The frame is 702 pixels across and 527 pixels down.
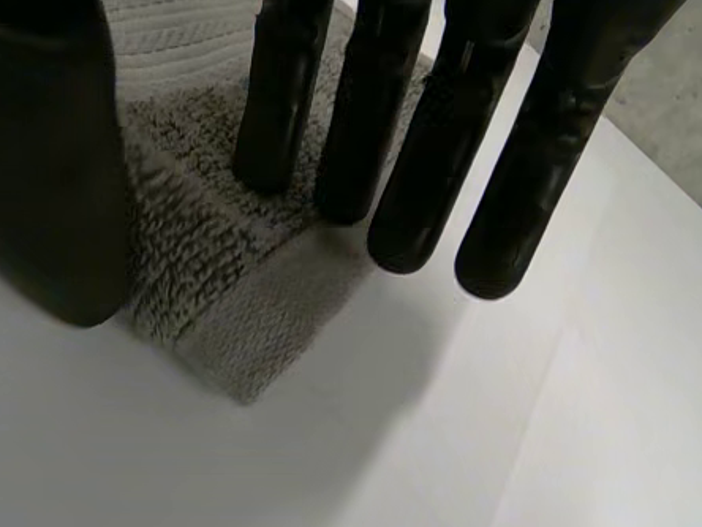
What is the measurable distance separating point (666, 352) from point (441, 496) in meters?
0.19

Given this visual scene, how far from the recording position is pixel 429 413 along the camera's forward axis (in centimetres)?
16.4

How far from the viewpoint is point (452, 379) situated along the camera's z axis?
0.18 m

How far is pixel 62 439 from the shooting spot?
0.10 metres

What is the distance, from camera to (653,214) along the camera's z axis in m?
0.46

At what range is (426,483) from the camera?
0.486 feet

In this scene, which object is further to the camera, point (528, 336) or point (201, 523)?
point (528, 336)

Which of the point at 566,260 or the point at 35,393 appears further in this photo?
the point at 566,260

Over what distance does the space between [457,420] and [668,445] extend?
0.12 m

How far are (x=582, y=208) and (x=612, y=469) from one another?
0.614 ft

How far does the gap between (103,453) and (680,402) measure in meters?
0.25

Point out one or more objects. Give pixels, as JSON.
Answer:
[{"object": "towel", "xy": [255, 336]}]

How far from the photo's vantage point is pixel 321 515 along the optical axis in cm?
12.5

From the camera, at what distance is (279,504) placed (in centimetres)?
12.0

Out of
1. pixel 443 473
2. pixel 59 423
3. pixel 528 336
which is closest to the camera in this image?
pixel 59 423

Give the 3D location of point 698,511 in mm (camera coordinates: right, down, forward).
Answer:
(123, 88, 226)

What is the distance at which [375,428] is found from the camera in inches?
5.81

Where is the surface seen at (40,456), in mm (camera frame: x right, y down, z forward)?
(-51, 32, 96)
